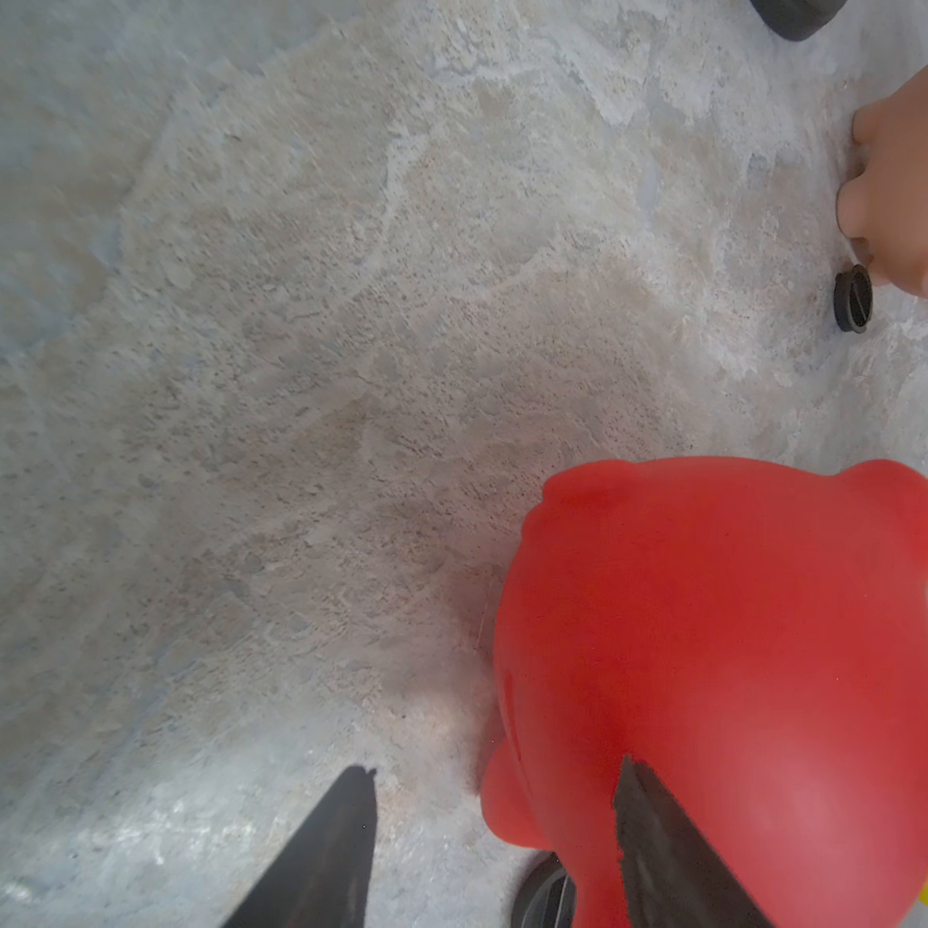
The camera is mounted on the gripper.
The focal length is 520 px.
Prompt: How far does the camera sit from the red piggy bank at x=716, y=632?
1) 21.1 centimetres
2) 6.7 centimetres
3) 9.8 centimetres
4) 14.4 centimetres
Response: 3

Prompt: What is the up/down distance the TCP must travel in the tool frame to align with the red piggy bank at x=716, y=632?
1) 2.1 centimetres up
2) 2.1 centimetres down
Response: 1

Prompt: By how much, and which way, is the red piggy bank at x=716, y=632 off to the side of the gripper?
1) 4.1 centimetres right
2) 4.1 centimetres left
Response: 1

